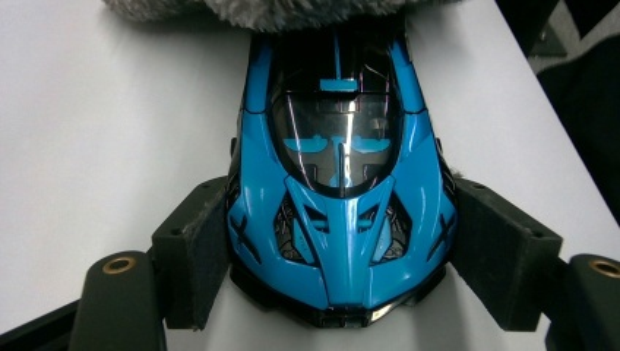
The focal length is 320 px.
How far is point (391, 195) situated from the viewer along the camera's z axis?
8.1cm

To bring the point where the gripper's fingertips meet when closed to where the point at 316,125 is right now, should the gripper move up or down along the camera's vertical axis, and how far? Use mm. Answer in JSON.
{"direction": "up", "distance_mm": 22}

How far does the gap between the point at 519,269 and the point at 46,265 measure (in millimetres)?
135

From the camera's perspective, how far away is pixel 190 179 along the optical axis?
0.395ft

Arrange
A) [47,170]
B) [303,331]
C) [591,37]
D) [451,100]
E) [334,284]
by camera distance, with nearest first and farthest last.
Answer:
[334,284] → [303,331] → [47,170] → [451,100] → [591,37]

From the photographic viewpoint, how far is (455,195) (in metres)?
0.083

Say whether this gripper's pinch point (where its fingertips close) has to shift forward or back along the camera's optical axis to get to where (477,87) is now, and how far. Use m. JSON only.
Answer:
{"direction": "forward", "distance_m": 0.032}

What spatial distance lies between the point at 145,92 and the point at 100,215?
0.195 ft

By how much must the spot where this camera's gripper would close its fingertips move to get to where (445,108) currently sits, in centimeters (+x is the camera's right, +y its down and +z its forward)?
(5.0, -3.7, 2.6)

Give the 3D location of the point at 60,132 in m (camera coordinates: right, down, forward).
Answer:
(-0.104, -0.018, 0.131)

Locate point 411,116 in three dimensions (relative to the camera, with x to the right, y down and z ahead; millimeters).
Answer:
(29, -17, 91)

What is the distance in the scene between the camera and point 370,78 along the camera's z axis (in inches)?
3.83

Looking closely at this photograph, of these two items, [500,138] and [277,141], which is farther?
[500,138]

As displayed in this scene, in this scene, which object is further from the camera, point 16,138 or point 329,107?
point 16,138

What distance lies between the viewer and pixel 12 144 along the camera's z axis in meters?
0.128

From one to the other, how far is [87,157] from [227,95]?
61 millimetres

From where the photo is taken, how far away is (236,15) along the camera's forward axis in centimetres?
10.1

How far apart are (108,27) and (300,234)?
0.163m

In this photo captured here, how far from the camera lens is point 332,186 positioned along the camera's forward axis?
0.268 ft

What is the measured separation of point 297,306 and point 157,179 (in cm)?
7.7

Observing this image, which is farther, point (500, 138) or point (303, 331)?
point (500, 138)

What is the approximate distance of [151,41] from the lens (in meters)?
0.159

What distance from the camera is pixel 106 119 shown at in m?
0.135

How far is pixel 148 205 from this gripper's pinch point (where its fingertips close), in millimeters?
69

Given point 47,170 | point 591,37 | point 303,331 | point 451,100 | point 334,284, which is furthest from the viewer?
point 591,37

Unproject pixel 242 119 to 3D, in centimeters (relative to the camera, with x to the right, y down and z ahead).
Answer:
(-2.0, -1.7, 9.3)

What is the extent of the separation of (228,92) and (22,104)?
0.294ft
